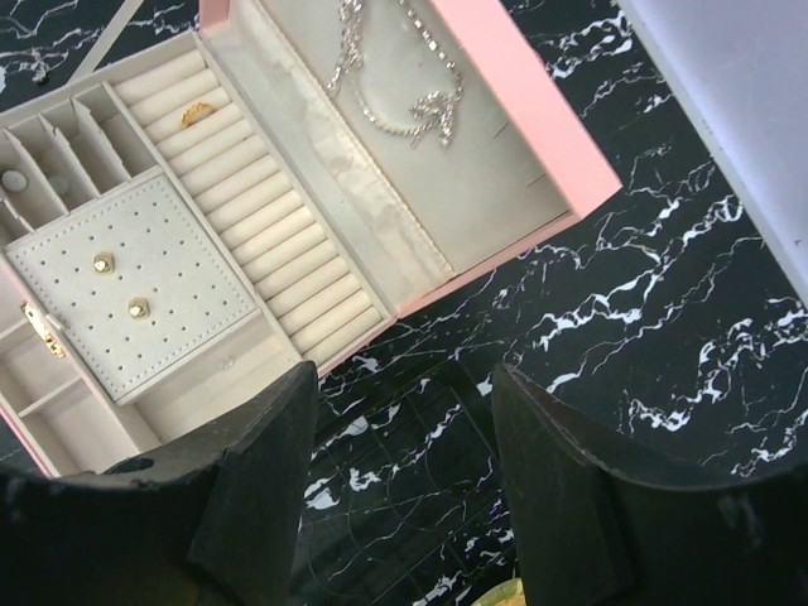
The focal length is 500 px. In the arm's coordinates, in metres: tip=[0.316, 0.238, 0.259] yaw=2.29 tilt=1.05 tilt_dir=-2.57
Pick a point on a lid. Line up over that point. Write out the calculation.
Lid: pixel (530, 126)
Where the gripper would land: (329, 382)
Offset right in the picture ≈ 0.047 m
Offset up in the picture ≈ 0.085 m
Picture right, in the arm's axes = (cos(yaw), sin(yaw)) = (cos(2.29), sin(2.29)) = (-0.659, 0.752)
Picture up, in the arm's axes = (-sin(yaw), cos(yaw)) = (-0.752, -0.659)
Move = offset right · picture right + offset up · picture up = 0.047 · (-0.659, 0.752) + 0.085 · (-0.752, -0.659) = (-0.095, -0.021) m
Goal = tip + move = (0.316, 0.238) + (-0.095, -0.021) = (0.221, 0.217) m
Length of the move = √((-0.095)² + (-0.021)²) = 0.097 m
Lined up before the move (within 0.02 m)? 0.097 ≥ 0.02, so no
